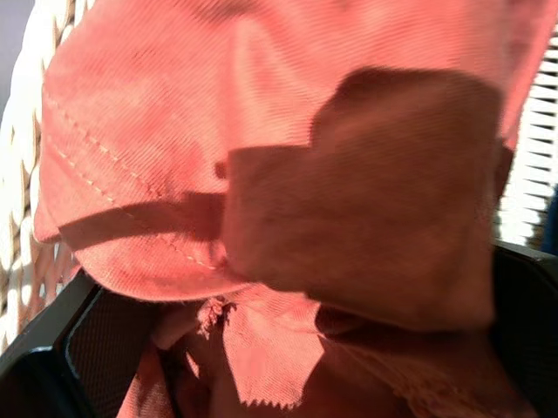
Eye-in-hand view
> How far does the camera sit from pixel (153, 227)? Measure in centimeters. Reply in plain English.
About 7.5cm.
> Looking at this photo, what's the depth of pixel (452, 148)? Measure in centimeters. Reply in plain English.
Depth: 6.6cm.
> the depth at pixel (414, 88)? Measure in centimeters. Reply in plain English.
I'd say 6.7cm.
